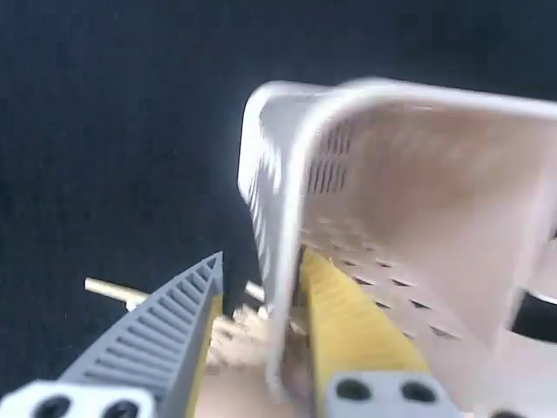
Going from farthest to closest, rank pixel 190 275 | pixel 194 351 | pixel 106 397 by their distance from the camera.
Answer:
pixel 190 275 > pixel 194 351 > pixel 106 397

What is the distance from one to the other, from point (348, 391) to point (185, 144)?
175mm

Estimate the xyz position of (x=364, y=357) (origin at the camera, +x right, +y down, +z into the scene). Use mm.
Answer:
(19, 32, 86)

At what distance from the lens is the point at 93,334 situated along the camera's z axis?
0.229 meters

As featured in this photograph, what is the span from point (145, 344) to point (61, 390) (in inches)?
0.80

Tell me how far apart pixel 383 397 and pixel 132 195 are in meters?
0.185

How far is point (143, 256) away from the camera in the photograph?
0.742ft

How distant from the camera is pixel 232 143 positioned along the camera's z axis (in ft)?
0.743

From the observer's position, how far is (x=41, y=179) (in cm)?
21.6

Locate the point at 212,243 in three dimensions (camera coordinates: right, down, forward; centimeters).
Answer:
(-3.8, 2.0, 23.2)

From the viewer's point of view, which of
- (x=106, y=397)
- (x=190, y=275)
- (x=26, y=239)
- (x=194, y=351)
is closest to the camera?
(x=106, y=397)

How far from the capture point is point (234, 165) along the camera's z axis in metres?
0.228

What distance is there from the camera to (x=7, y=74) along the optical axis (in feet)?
0.684

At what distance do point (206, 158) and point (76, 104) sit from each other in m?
0.075

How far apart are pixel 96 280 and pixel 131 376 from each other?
0.163 m

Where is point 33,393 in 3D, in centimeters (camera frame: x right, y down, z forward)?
(-4.4, 3.3, 7.0)

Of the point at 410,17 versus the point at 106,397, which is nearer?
the point at 106,397

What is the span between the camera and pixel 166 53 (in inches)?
8.49

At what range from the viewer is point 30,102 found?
21.1 centimetres

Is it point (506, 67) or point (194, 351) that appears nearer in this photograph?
point (194, 351)

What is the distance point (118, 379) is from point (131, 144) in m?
0.165

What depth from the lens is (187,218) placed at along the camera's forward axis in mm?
228

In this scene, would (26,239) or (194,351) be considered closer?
(194,351)
